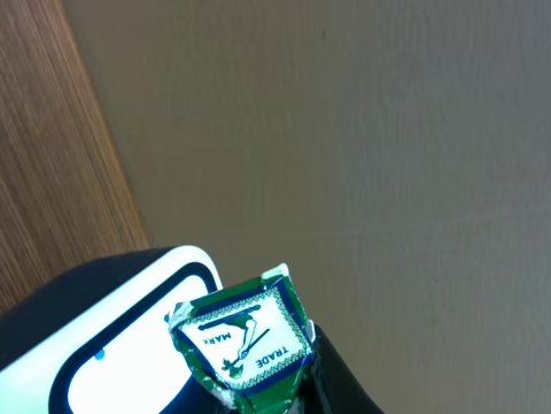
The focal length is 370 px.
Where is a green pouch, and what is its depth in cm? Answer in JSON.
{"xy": [241, 329], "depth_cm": 7.1}
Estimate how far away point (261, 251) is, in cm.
28.3
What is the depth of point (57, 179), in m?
0.223
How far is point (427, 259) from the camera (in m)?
0.261
